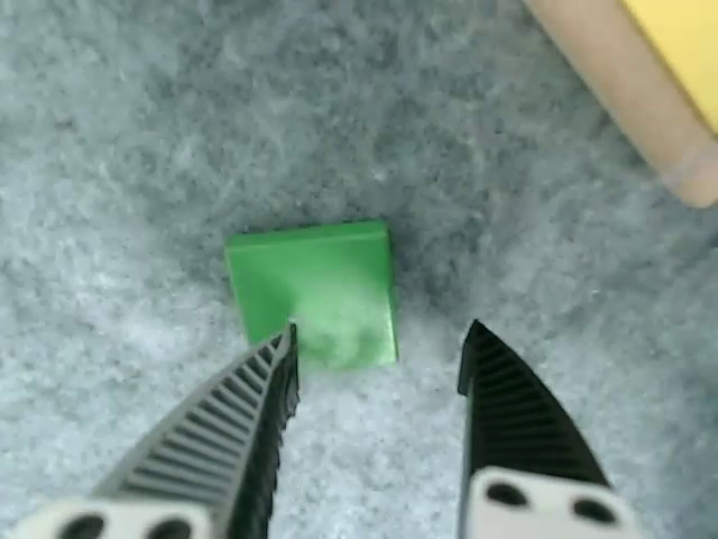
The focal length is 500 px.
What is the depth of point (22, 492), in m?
0.16
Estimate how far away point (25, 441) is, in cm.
14.8
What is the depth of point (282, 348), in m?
0.11
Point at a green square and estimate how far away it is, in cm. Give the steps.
Position in the image: (320, 277)
Edges: (240, 306), (392, 291)
Size in pixels = √((392 − 240)² + (306 − 291)²) = 153 px
Real size ≈ 3.6 cm
Depth = focal length × real size ÷ size in pixels = 500 × 3.6 ÷ 153 = 11.8 cm
